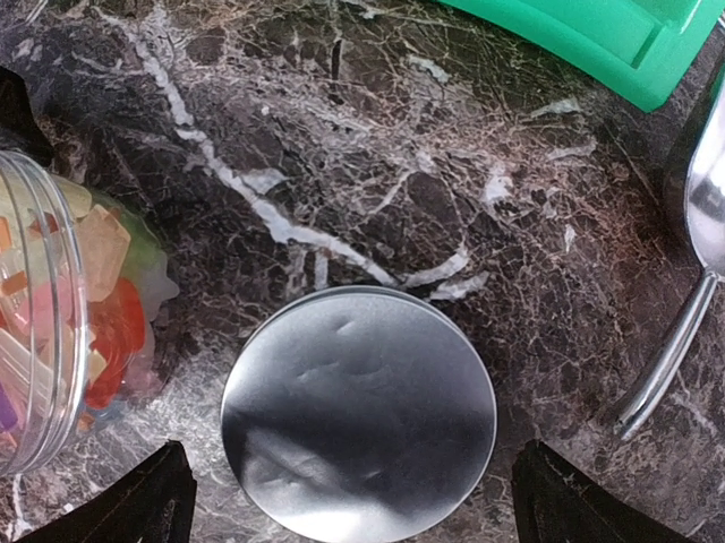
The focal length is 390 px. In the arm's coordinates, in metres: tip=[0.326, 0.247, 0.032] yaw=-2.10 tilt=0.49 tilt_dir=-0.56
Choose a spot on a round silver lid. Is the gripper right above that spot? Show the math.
Round silver lid: at (360, 424)
Going straight down, the gripper lands at: (352, 454)
Offset right in the image ≈ 0.003 m
Offset up in the image ≈ 0.010 m
Image right, in the arm's axes = (cos(yaw), sin(yaw)) = (cos(-2.10), sin(-2.10)) = (-0.505, -0.863)
Image up, in the arm's axes = (-sin(yaw), cos(yaw)) = (0.863, -0.505)
Move = offset right × image right + offset up × image up = 0.003 × (-0.505, -0.863) + 0.010 × (0.863, -0.505) = (0.007, -0.008) m
Target = tip + move = (0.326, 0.247) + (0.007, -0.008) = (0.333, 0.239) m
Length of the move = √(0.007² + (-0.008)²) = 0.011 m
Lined up (within 0.02 m)? 0.011 < 0.02, so yes
